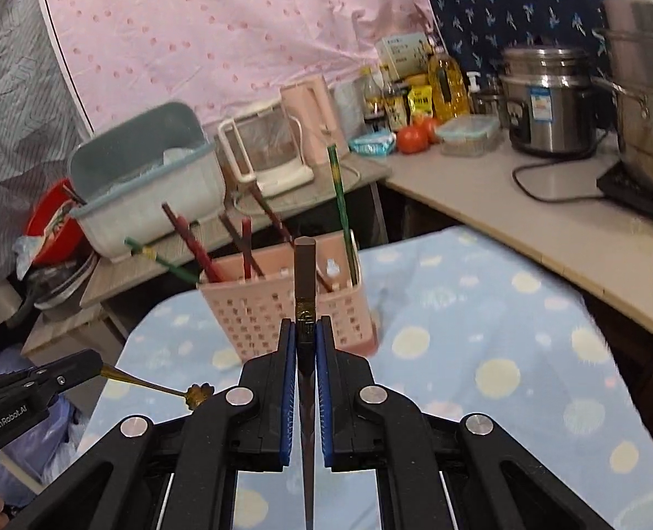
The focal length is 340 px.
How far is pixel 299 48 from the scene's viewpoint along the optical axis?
0.930m

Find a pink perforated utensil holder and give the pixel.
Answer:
(272, 316)

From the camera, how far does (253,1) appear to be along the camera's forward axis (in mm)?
799

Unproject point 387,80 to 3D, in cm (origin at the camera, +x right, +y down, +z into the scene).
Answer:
(21.2, -60.9, 100.7)

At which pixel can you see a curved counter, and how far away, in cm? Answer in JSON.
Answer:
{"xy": [553, 228], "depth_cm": 46.1}

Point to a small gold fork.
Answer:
(157, 388)

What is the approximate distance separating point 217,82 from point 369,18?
59.7cm

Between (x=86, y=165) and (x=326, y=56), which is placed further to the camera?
(x=326, y=56)

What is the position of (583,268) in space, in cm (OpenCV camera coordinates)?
(35.5, 1.0, 37.2)

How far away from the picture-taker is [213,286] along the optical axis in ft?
1.229

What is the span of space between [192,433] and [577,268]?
0.490m

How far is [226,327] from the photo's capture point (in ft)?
1.357

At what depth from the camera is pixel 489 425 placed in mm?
66

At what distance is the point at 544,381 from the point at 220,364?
0.427 metres

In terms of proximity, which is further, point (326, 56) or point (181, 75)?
point (326, 56)

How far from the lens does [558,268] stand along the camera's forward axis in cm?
40.3

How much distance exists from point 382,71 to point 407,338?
919 mm

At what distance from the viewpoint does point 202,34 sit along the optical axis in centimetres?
79.5

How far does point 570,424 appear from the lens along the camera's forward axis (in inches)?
9.80

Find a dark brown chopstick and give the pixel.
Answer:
[305,272]

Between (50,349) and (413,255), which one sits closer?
(413,255)
